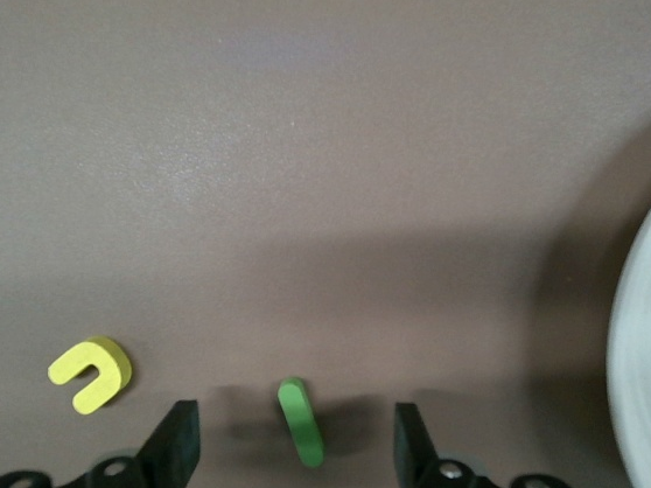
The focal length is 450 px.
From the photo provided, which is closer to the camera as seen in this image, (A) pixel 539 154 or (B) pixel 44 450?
(A) pixel 539 154

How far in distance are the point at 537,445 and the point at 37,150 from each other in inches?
8.32

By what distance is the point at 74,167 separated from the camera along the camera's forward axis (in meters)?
0.164

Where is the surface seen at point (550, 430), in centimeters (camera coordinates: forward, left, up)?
(16.0, -8.2, -6.8)

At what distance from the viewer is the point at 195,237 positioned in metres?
0.164

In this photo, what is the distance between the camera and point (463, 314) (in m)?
0.160

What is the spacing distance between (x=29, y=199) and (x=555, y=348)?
198 mm

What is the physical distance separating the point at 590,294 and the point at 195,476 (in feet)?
0.528

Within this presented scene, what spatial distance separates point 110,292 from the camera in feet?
0.548

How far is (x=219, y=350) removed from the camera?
16.6 cm

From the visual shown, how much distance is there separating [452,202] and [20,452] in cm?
19.1

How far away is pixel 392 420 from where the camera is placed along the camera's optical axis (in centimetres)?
16.4

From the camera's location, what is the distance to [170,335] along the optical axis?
167 mm

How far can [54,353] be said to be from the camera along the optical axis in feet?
0.559

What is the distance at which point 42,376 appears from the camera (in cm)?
17.1

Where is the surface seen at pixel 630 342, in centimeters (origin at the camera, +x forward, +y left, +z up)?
(13.5, -9.4, -3.0)

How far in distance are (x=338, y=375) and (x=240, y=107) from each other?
0.102 meters

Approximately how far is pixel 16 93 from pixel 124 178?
0.049 meters

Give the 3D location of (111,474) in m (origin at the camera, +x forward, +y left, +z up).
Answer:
(0.106, 0.051, -0.055)
